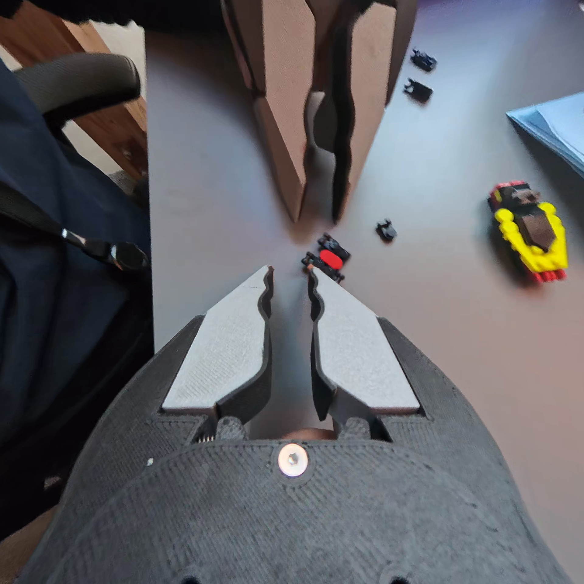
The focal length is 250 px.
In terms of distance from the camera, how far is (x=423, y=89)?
7.27 inches

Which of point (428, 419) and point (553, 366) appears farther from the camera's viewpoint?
point (553, 366)

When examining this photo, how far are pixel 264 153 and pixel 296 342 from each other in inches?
5.72

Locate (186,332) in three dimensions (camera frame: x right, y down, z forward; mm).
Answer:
(-38, 14, 87)

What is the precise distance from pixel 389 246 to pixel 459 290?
0.164ft

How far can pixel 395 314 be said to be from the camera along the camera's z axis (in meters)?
0.149

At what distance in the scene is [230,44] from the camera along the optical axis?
0.222m

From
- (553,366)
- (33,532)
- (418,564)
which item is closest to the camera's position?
(418,564)

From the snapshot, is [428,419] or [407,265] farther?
[407,265]

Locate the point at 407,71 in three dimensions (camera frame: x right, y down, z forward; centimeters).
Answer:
(9.3, -17.8, 19.8)

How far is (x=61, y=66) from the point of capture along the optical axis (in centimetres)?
29.8

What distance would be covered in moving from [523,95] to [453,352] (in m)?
0.202

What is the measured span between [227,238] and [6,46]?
1.016m

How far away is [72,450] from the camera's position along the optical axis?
0.235 m

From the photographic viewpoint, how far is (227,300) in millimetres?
104

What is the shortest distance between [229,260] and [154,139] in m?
0.128

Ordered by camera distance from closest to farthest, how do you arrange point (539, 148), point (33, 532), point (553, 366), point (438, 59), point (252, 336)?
point (252, 336), point (553, 366), point (539, 148), point (438, 59), point (33, 532)

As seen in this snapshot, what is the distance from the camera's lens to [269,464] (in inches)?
1.93

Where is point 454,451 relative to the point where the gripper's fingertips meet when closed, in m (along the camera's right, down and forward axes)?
(0.037, 0.050, -0.098)

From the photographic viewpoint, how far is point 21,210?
0.161 metres

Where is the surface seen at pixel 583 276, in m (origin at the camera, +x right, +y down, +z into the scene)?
(0.174, -0.009, 0.146)

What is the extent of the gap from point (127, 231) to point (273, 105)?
19.6 centimetres

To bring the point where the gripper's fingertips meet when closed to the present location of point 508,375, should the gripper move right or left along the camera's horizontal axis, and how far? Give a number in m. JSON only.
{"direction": "right", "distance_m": 0.120}

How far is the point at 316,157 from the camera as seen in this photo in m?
0.184

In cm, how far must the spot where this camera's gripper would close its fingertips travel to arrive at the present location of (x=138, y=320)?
16.8

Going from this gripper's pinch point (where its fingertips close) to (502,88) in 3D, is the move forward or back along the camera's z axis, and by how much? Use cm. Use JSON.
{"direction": "forward", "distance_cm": 3.3}

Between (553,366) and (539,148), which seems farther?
(539,148)
